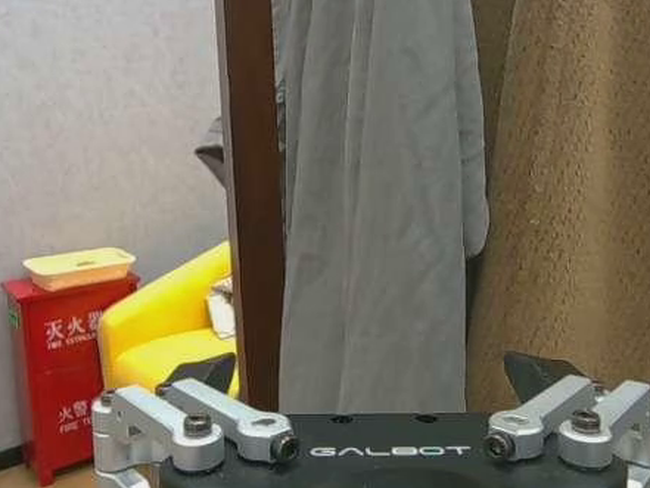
Work out how far the grey garment near column 376, row 164 is from the camera's viewpoint. In cm, please. Answer: 23.1 cm
Pixel column 267, row 133 or pixel column 506, row 77, farther from camera? Answer: pixel column 267, row 133
Which is nearer to the camera, would you say: pixel column 22, row 291 or pixel column 476, row 282? Answer: pixel column 476, row 282
